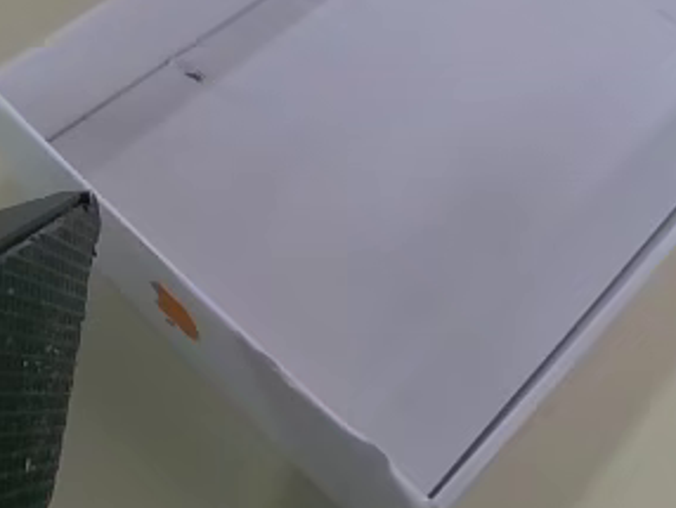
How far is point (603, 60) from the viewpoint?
20.3cm

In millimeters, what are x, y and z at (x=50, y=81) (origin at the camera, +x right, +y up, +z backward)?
(-51, 31, -163)

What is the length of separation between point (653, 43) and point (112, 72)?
4.71 inches

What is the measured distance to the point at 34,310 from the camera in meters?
0.082

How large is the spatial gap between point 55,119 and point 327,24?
2.44 inches

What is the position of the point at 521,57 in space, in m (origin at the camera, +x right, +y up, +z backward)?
(0.040, 0.043, -0.200)

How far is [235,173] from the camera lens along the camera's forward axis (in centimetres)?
17.7

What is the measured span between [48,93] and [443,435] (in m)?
0.090

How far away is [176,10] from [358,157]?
0.046 meters

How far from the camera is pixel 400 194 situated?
178mm

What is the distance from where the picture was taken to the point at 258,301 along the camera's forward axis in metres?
0.163

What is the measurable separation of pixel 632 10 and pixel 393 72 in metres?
0.063

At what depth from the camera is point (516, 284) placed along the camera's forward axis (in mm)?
171

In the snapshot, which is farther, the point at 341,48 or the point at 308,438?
the point at 341,48

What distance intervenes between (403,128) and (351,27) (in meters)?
0.029

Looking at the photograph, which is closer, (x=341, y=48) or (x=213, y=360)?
(x=213, y=360)

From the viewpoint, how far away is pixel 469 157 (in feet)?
0.604

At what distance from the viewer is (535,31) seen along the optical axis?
20.5 cm

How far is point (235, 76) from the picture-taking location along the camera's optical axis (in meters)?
0.188

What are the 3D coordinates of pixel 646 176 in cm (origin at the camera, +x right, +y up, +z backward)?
(6.3, 1.6, -18.9)
